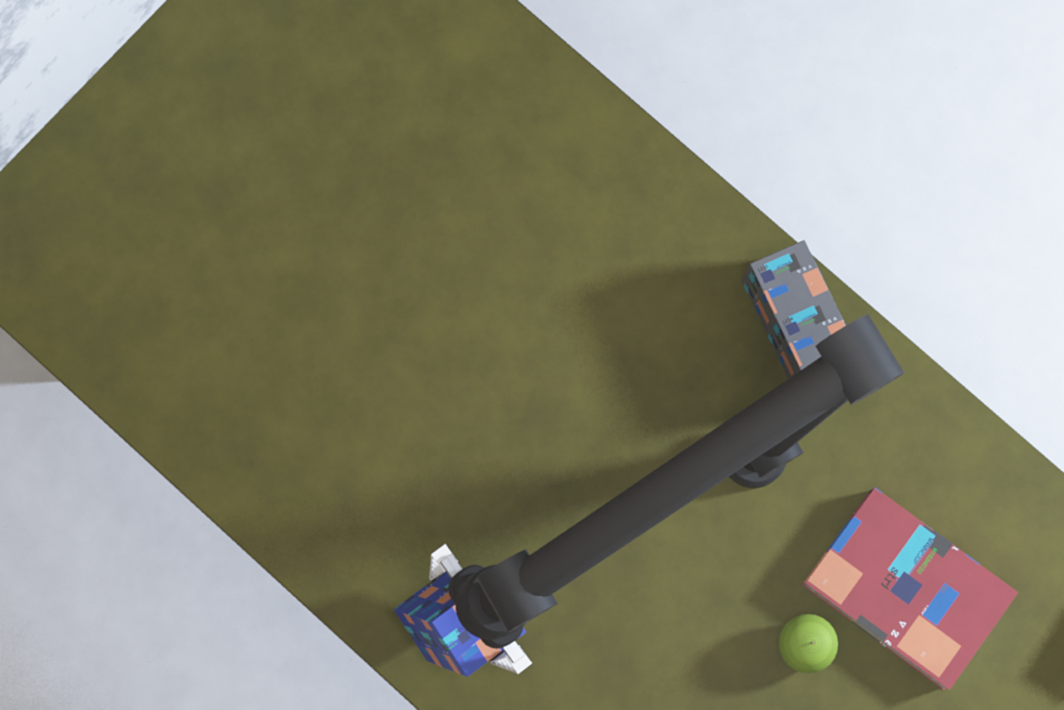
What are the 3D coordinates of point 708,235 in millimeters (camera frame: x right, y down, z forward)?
(196, -132, 2342)

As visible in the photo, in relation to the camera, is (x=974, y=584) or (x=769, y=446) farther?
(x=974, y=584)

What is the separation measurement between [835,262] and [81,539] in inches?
47.66

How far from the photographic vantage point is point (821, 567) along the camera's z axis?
7.384 feet

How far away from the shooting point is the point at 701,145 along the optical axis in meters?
3.253

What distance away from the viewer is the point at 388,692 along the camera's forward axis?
3.112 meters

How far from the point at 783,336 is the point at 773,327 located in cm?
3.4

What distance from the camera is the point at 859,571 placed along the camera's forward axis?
225.0cm

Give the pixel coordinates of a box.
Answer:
(792, 304)

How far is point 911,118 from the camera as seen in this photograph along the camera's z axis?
3263mm

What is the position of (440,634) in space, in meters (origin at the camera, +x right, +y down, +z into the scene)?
(-0.091, 0.278, 2.104)

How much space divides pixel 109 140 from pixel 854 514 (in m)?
0.920

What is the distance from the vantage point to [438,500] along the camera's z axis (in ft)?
7.518

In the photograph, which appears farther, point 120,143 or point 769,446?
point 120,143

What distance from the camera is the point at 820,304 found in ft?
7.346

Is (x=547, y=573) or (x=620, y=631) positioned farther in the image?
(x=620, y=631)

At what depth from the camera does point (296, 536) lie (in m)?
2.284

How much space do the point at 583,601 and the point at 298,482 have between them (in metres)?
0.334
